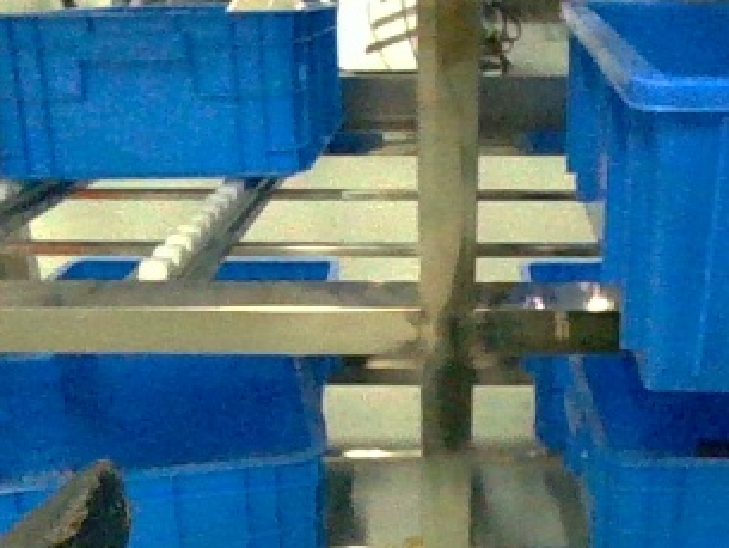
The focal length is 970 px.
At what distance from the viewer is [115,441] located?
1176mm

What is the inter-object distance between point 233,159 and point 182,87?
0.272 ft

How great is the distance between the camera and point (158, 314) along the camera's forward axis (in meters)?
0.675

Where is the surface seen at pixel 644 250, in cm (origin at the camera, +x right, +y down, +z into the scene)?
(14.8, -1.3, 50.1)

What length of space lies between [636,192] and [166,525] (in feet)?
1.921

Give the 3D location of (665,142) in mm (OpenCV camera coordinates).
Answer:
(147, -65, 461)

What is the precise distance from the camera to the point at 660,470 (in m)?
0.878

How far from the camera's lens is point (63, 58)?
942 mm

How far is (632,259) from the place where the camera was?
0.519 metres

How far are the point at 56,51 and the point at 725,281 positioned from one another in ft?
2.272

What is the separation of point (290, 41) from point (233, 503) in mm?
439

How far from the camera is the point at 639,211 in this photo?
502 millimetres

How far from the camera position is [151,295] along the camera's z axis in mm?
693

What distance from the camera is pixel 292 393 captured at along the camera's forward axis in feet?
3.829

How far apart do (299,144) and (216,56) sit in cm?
11.6

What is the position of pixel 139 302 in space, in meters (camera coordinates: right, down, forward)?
(-0.155, 0.020, 0.687)

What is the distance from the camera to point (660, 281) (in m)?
0.491
